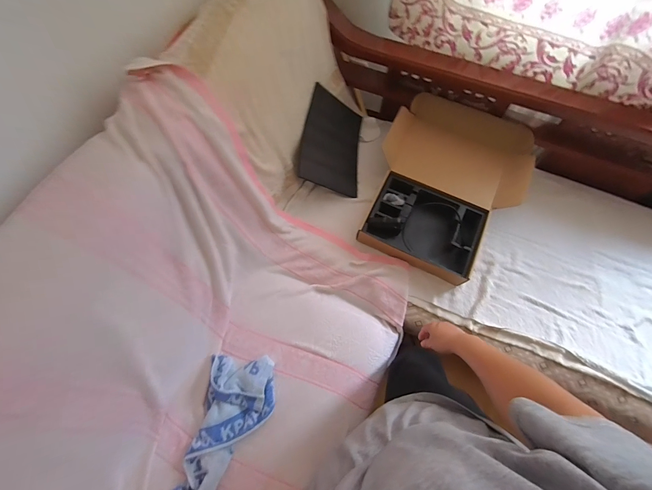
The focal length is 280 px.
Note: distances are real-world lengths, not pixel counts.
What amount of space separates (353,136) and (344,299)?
61.8cm

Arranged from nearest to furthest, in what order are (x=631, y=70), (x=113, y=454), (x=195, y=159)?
(x=195, y=159) < (x=113, y=454) < (x=631, y=70)

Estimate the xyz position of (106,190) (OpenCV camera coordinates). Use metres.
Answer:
(-0.430, -0.108, 0.555)

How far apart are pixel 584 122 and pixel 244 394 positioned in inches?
53.64

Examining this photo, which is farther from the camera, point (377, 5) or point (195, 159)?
point (377, 5)

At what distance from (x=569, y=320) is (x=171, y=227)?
1163 mm

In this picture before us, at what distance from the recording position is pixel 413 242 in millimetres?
1013

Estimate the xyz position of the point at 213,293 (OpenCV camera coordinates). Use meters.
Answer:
(-0.327, 0.141, 0.820)

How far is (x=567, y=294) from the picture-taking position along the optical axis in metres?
0.900

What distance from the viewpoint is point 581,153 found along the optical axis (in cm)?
102.3

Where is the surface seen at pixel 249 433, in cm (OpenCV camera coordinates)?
(-21.1, 51.8, 77.8)

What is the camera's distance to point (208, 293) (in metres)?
0.809

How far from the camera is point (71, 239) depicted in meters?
0.530

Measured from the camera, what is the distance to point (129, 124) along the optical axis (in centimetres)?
55.2

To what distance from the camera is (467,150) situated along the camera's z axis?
1.009 meters

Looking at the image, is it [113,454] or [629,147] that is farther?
[629,147]

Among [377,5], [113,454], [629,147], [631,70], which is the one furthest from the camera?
[377,5]

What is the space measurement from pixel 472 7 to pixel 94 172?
3.512ft

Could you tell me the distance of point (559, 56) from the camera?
818mm

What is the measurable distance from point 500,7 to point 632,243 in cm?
95.5

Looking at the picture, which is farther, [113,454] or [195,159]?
[113,454]

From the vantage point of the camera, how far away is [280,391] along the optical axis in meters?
0.828

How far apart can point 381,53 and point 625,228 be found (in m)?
1.105
